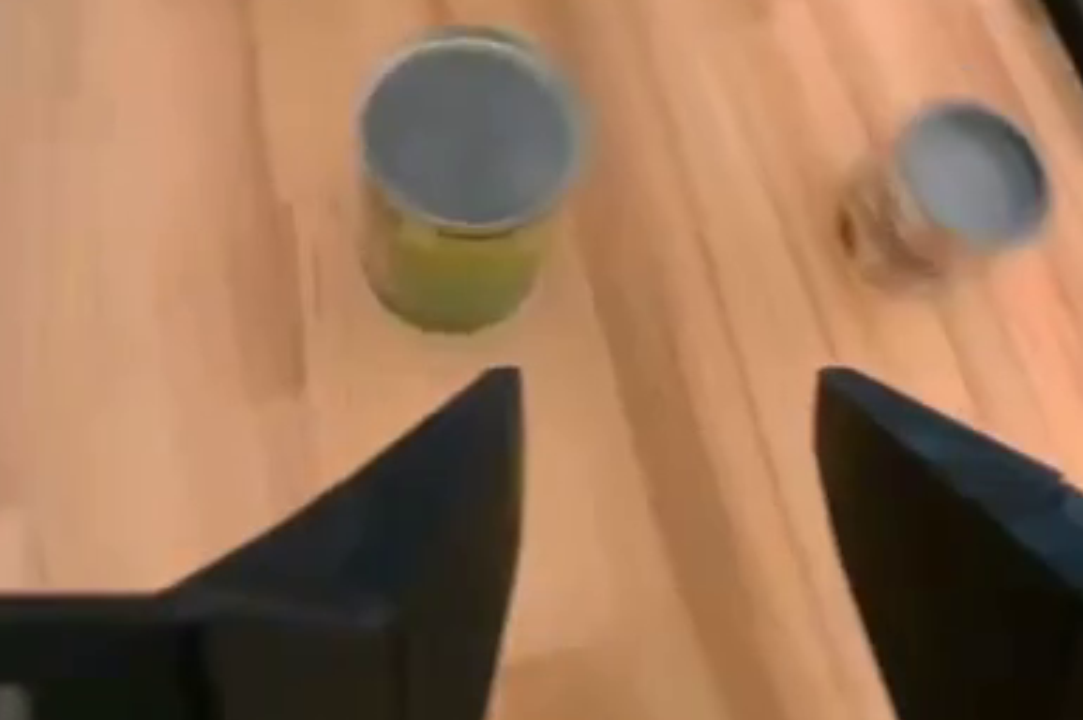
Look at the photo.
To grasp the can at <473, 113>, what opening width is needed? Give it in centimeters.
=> Approx. 5.8 centimeters
